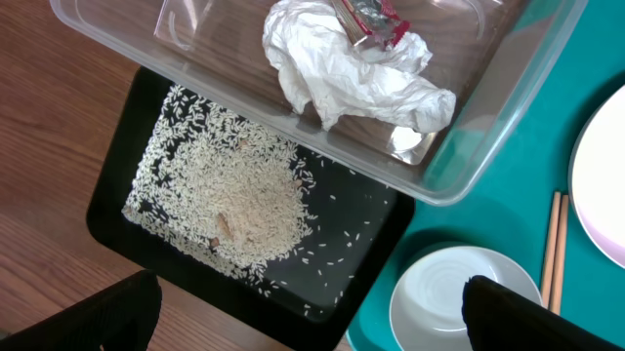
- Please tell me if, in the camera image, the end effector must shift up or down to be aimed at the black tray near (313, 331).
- Camera frame says down.
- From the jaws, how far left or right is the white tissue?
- Something like 39 mm right.
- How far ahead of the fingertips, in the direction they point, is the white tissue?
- About 177 mm along the axis.
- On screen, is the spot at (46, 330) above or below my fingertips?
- In the image, the spot at (46, 330) is below the fingertips.
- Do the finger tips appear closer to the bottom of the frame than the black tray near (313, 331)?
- No.
